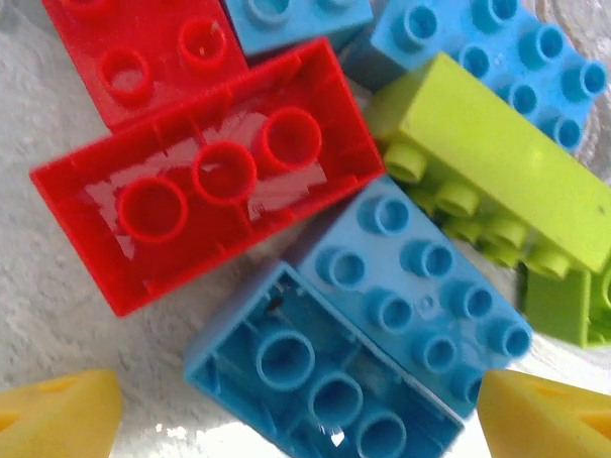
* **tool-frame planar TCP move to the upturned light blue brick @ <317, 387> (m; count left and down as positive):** (-0.004, -0.004)
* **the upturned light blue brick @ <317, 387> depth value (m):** 0.089
